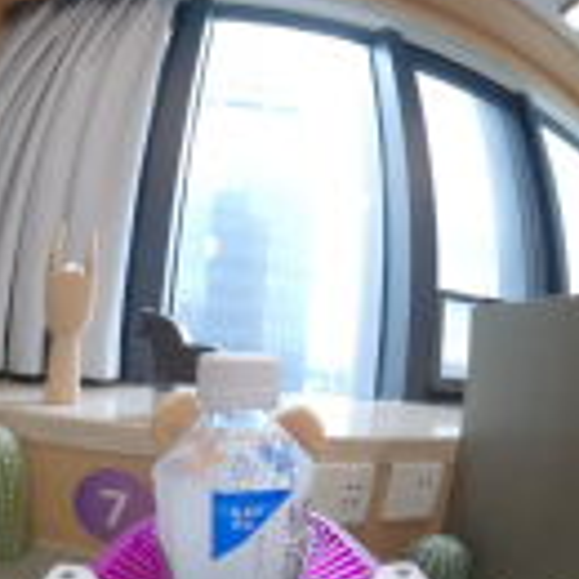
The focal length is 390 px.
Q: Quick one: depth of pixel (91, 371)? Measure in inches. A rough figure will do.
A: 29 in
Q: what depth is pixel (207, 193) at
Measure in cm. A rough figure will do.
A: 114 cm
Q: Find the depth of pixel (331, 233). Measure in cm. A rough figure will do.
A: 124 cm
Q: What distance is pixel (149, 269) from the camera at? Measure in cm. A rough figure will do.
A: 95 cm
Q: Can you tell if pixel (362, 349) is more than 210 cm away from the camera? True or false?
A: false
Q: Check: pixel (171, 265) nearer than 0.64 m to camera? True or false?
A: false
